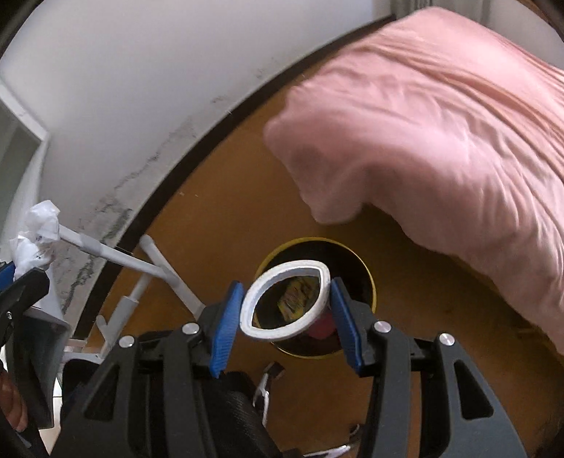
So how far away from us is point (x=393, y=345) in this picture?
6.3 cm

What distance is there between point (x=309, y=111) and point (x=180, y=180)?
75.9 cm

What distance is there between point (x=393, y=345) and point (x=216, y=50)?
101.6 cm

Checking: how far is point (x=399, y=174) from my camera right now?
26.5 cm

